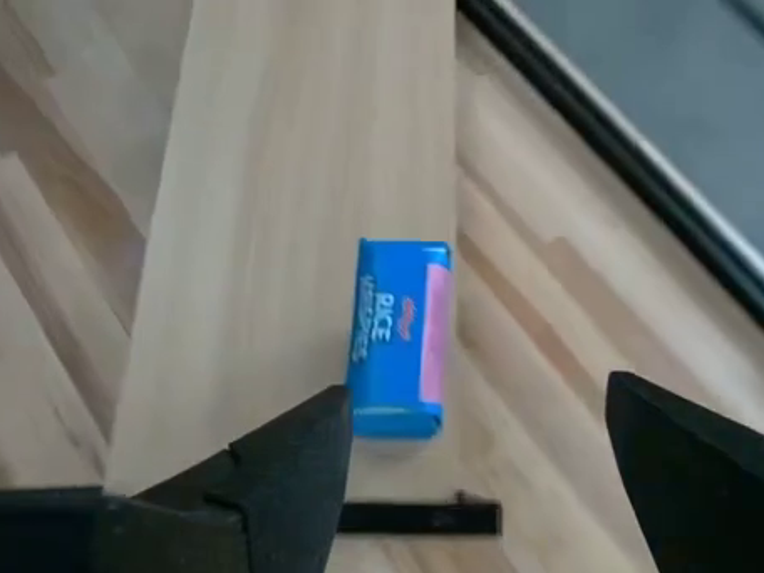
how far ahead of the gripper tips is the blue cereal box near x=404, y=287 along its axis
I need it in meters.
0.096
With respect to the gripper, is the blue cereal box near x=404, y=287 located on the left or on the right?
left
